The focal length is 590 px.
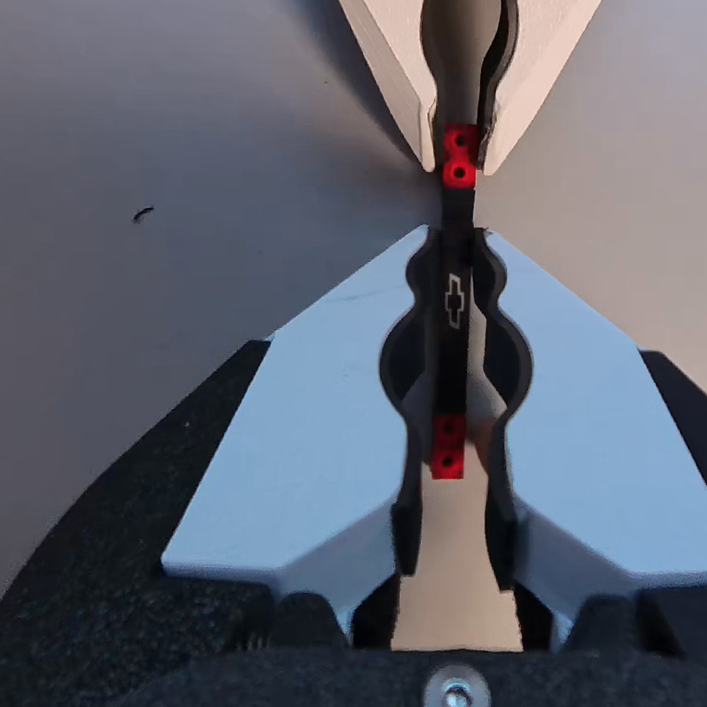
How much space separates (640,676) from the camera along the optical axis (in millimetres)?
51

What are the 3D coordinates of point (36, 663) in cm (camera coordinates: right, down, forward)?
(-2.8, 2.8, 6.6)

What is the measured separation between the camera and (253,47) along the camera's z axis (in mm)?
149

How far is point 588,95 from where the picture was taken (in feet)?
0.47

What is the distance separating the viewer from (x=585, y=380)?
0.08m

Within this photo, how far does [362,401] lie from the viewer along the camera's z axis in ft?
0.28

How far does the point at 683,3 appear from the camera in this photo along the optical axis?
0.14m

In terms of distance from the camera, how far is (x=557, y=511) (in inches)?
2.70

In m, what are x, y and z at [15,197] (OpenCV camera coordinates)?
(-0.078, -0.040, 0.158)

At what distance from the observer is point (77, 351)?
16.1cm

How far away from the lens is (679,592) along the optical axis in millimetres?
59
